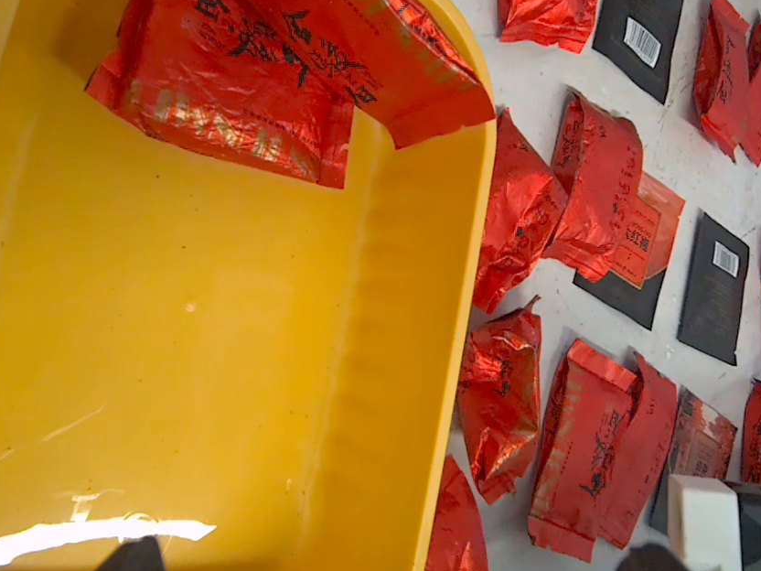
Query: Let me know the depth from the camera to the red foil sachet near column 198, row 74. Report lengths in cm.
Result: around 21.1 centimetres
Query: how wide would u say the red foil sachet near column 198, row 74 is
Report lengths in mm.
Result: around 53 millimetres
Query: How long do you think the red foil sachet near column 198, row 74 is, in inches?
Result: around 3.5 inches
